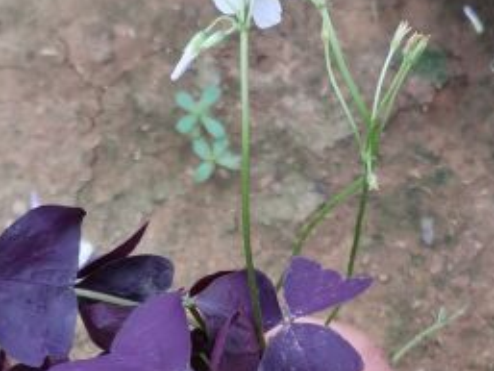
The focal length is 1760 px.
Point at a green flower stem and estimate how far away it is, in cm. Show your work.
Position in the image: (245, 181)
Edge pixels: (241, 27), (260, 343)
Span in pixels = √((260 − 241)² + (343 − 27)²) = 317 px
Physical span ≈ 9.2 cm
Distance = focal length × physical span ÷ span in pixels = 1760 × 9.2 ÷ 317 = 51.1 cm
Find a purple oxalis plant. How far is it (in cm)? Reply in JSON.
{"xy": [110, 331], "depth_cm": 55.9}
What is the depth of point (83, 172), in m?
0.95
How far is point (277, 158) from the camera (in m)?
0.94
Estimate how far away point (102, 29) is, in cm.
99.1
